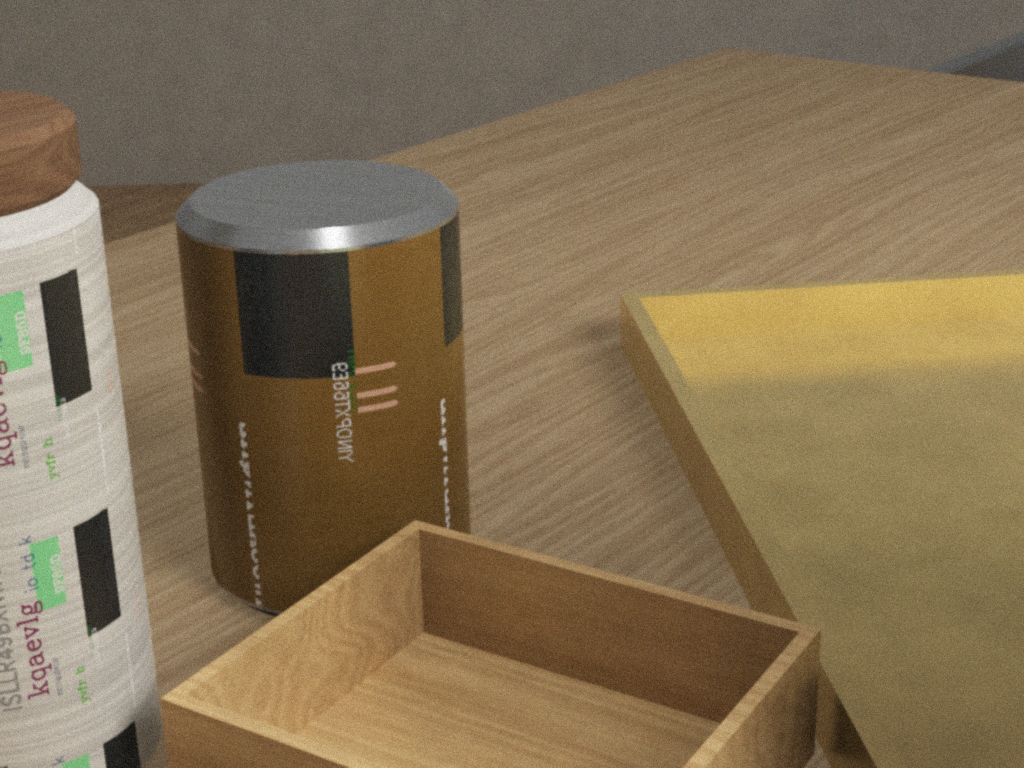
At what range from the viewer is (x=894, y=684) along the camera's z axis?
40.7 centimetres

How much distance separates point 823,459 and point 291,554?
183 millimetres

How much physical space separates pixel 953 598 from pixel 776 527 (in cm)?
6.0

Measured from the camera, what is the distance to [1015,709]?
1.300ft

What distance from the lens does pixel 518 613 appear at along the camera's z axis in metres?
0.416

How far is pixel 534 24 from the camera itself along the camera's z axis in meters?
3.278

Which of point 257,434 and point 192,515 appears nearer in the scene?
point 257,434

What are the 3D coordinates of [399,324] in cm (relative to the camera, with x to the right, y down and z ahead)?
(-2.8, -1.5, 41.8)

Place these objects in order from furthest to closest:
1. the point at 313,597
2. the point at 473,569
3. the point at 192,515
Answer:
the point at 192,515
the point at 473,569
the point at 313,597

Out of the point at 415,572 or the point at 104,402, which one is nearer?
the point at 104,402

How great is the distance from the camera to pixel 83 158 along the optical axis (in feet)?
11.062

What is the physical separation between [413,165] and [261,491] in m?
0.480

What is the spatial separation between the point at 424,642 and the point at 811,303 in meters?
0.261

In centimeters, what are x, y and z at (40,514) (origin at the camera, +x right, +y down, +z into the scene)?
(-9.5, 2.6, 33.7)

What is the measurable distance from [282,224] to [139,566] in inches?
3.64

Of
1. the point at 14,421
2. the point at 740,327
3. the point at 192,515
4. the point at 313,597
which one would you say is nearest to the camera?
the point at 14,421

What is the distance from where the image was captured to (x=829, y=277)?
70.2cm

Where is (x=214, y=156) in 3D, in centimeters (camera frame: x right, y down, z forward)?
(-60.3, -46.1, 337.3)

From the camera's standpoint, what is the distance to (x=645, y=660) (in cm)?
39.9

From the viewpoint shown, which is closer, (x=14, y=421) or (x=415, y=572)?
(x=14, y=421)

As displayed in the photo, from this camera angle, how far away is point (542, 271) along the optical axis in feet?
2.356

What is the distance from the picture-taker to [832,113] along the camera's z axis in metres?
0.976

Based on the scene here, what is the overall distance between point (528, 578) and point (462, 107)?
117.81 inches
